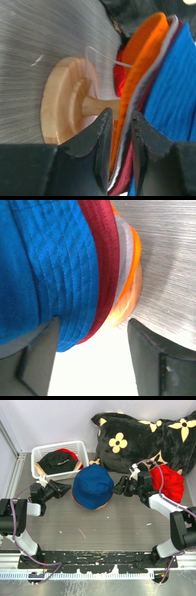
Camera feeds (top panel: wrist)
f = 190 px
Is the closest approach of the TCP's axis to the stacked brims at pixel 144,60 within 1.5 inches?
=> yes
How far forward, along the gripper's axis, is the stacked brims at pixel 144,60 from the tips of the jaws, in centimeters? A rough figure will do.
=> 6 centimeters
